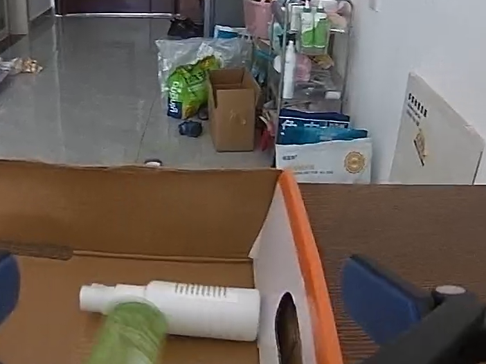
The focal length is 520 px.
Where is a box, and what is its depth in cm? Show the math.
Pixel: (232, 88)
Opposite edges: (208, 110), (255, 110)
Size in the image = 255 - 208 = 47 px
Actual size ≈ 19.0 cm
Depth = focal length · actual size / size in the image = 520 · 19.0 / 47 = 210.2 cm
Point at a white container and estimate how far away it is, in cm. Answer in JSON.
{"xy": [217, 313], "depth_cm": 25.1}
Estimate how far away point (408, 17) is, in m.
1.272
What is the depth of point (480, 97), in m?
0.896
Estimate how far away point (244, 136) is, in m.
2.094
